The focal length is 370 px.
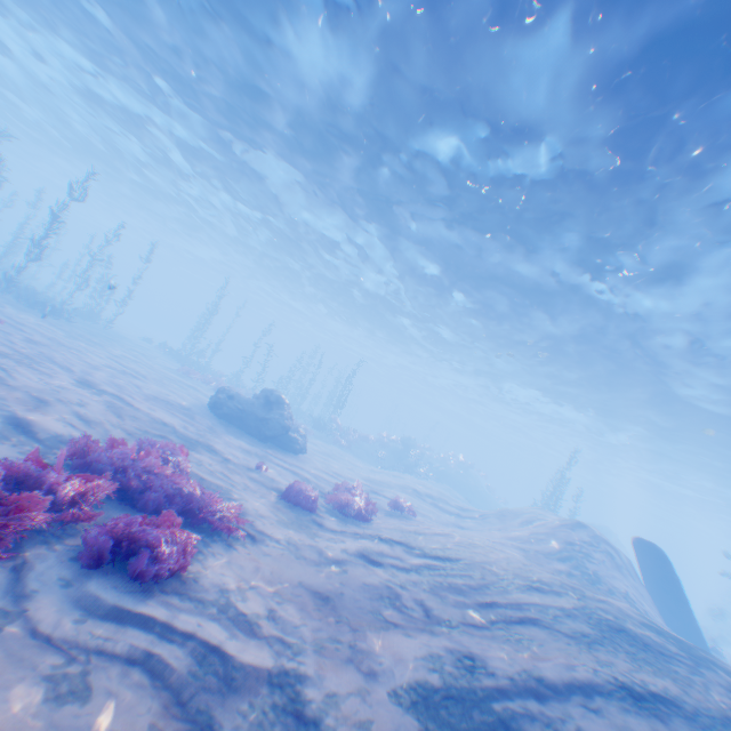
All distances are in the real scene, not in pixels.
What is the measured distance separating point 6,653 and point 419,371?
5025cm

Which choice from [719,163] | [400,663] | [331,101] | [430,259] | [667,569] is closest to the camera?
[400,663]

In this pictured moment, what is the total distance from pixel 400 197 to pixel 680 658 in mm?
16946

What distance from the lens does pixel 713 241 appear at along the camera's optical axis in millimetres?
11312

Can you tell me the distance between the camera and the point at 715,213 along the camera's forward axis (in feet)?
34.3

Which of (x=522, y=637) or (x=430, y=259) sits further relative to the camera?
(x=430, y=259)

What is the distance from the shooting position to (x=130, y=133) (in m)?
24.5

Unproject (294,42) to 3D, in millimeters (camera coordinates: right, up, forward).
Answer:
(-2338, 10566, 11969)

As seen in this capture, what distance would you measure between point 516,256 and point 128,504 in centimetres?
1690

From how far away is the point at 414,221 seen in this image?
18.1m

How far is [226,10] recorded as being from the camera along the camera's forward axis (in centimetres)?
1208

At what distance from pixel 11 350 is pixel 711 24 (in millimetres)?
18431

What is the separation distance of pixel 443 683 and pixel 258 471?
27.1 feet

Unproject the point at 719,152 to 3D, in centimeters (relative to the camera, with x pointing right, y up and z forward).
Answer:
(872, 525, 902)

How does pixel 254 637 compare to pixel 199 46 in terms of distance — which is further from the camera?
pixel 199 46

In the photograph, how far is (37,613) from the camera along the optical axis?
3291mm

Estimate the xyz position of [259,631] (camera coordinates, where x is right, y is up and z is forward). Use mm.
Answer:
(-1296, -3258, 4484)

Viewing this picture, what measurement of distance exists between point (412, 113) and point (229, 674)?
1473 centimetres

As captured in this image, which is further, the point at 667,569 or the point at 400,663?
the point at 667,569

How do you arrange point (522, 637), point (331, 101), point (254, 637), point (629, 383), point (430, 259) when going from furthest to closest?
point (629, 383), point (430, 259), point (331, 101), point (522, 637), point (254, 637)

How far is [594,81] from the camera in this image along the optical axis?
8906 millimetres

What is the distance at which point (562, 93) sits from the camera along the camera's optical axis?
31.1 feet

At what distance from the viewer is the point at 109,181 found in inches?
1499
